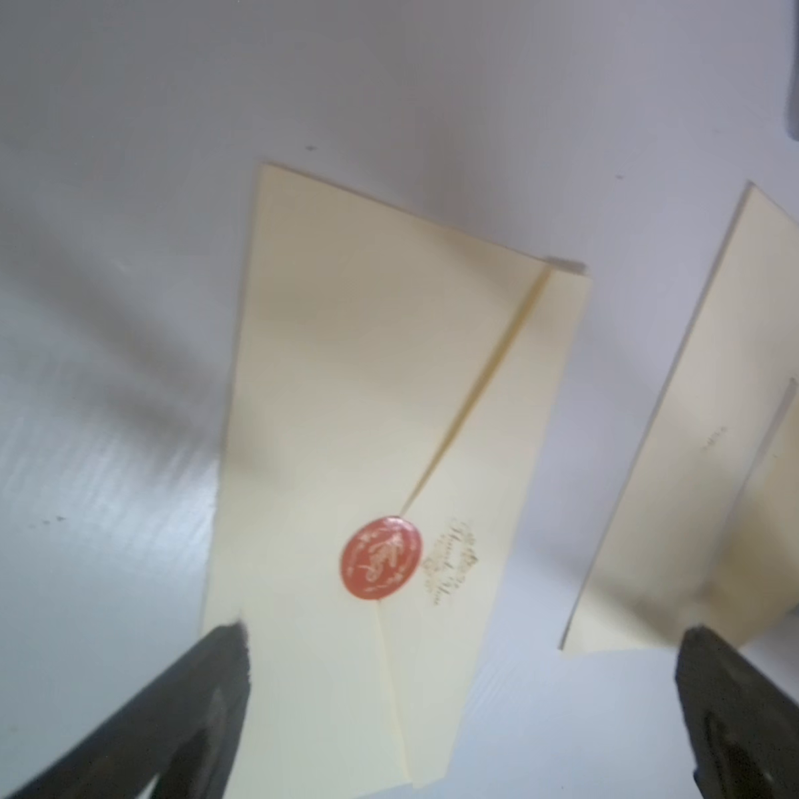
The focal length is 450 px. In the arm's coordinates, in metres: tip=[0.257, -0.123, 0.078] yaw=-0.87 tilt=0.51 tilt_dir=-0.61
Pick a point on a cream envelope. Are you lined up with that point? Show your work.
Cream envelope: at (405, 334)
Where the gripper would land: (368, 493)
Offset right in the picture ≈ 0.015 m
Offset up in the picture ≈ 0.050 m
Picture right, in the arm's axes = (cos(yaw), sin(yaw)) = (cos(-0.87), sin(-0.87)) = (0.645, -0.764)
Picture up, in the arm's axes = (-sin(yaw), cos(yaw)) = (0.764, 0.645)
Move = offset right * picture right + offset up * picture up = 0.015 * (0.645, -0.764) + 0.050 * (0.764, 0.645) = (0.048, 0.021) m
Target = tip + move = (0.257, -0.123) + (0.048, 0.021) = (0.305, -0.102) m
Distance to move = sqrt(0.048^2 + 0.021^2) = 0.052 m
Lined up (within 0.02 m)? 0.052 >= 0.02, so no
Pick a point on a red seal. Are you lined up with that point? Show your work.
Red seal: at (383, 550)
Where the gripper would land: (368, 493)
Offset right in the picture ≈ 0.003 m
Offset up in the picture ≈ -0.022 m
Picture right, in the arm's axes = (cos(yaw), sin(yaw)) = (cos(-0.87), sin(-0.87)) = (0.645, -0.764)
Picture up, in the arm's axes = (-sin(yaw), cos(yaw)) = (0.764, 0.645)
Move = offset right * picture right + offset up * picture up = 0.003 * (0.645, -0.764) + (-0.022) * (0.764, 0.645) = (-0.015, -0.016) m
Target = tip + move = (0.257, -0.123) + (-0.015, -0.016) = (0.242, -0.139) m
Distance to move = sqrt((-0.015)^2 + (-0.016)^2) = 0.022 m
Lined up (within 0.02 m)? 0.022 >= 0.02, so no
